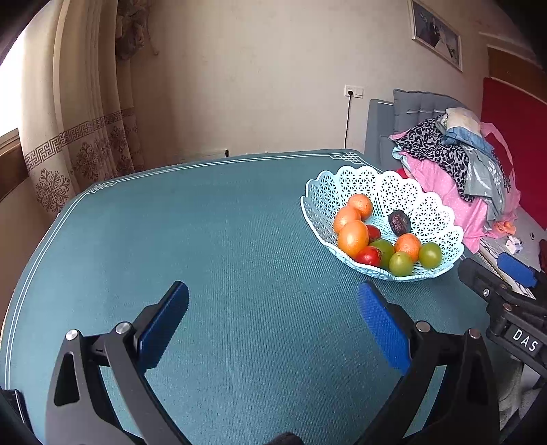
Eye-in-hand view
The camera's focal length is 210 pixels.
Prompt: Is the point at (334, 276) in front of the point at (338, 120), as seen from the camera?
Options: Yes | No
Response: Yes

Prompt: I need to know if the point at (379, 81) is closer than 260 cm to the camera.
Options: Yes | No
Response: Yes

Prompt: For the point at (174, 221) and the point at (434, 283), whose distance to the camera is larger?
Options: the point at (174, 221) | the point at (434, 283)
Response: the point at (174, 221)

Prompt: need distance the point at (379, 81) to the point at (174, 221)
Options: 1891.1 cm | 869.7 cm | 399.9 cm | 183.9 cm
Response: 183.9 cm

